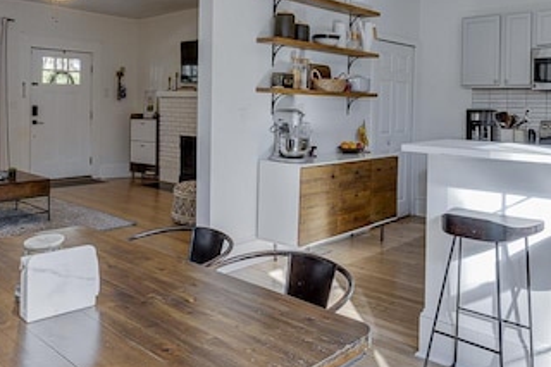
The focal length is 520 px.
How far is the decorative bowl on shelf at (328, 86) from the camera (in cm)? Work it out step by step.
Edge pixels: (312, 84), (347, 84)
Physical span ≈ 32.5 cm
Span in pixels = 347 - 312 = 35 px
Depth = focal length · physical span / span in pixels = 520 · 32.5 / 35 = 482.9 cm
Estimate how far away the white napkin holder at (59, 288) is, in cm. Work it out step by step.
Edge pixels: (19, 283), (100, 283)
Physical span ≈ 21.4 cm
Span in pixels = 100 - 19 = 81 px
Depth = focal length · physical span / span in pixels = 520 · 21.4 / 81 = 137.4 cm
